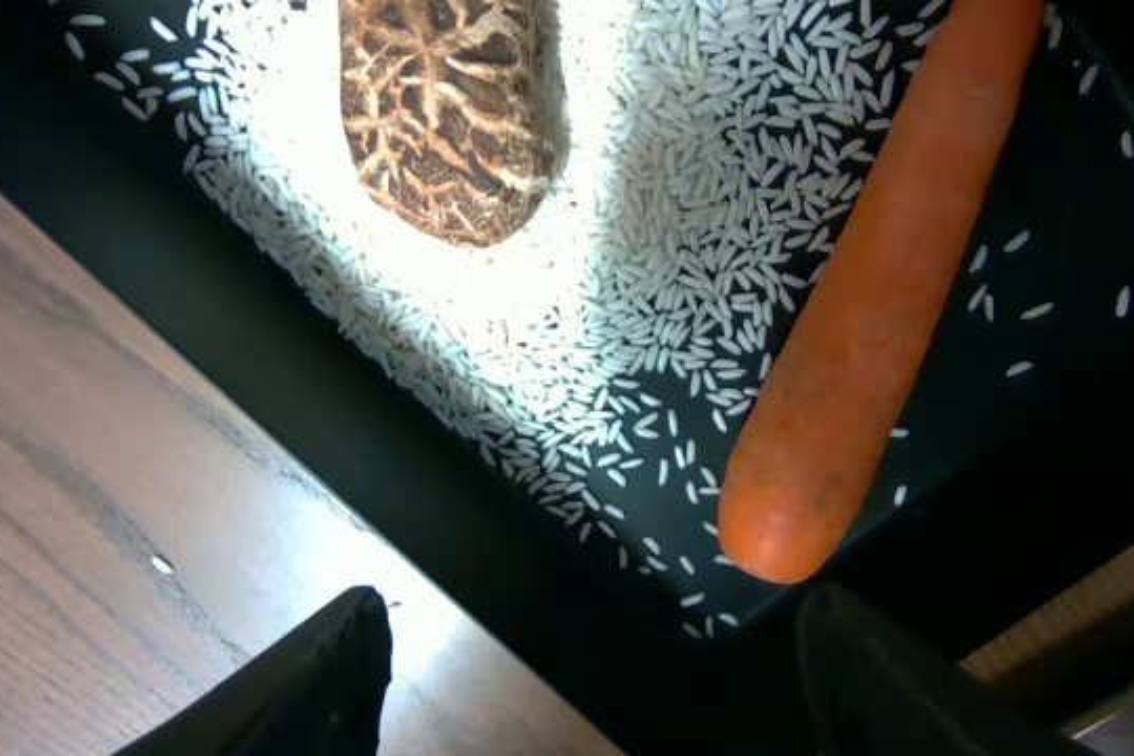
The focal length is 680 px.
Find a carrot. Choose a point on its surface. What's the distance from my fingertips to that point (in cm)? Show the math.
Where the fingertips would meet: pixel (588, 620), depth ≈ 9.5 cm
Carrot: pixel (845, 370), depth ≈ 14.1 cm
Ahead = object depth − fingertip depth = 14.1 − 9.5 = 4.6 cm
Right of the fingertips ≈ 5.3 cm
Down from the fingertips ≈ -3.6 cm
Straight-line distance = √(ahead² + right² + down²) = √(4.6² + 5.3² + (-3.6)²) = 7.9 cm
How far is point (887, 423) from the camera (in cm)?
14.5
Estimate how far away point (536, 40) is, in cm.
13.7
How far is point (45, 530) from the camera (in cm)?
19.0
